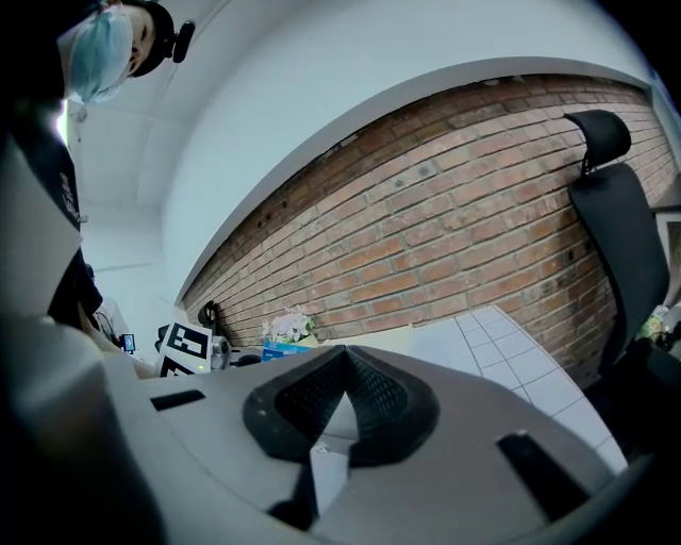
Point [278, 271] is at a depth of 0.737 metres.
Point [462, 169] is at a depth of 0.371 metres.
Point [389, 308] is at a depth of 0.526 metres.
Point [308, 307] is at a depth of 0.680 metres.
Point [333, 210] is at a depth of 0.572 metres.
